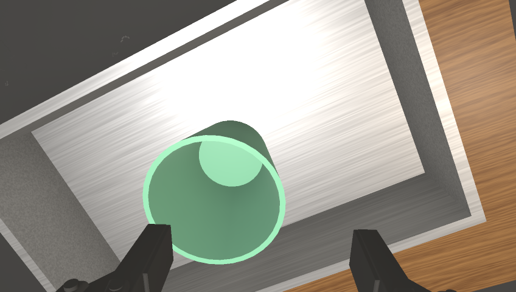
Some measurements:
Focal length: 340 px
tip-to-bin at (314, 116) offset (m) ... right: 0.036; up: 0.034; forward: 0.103
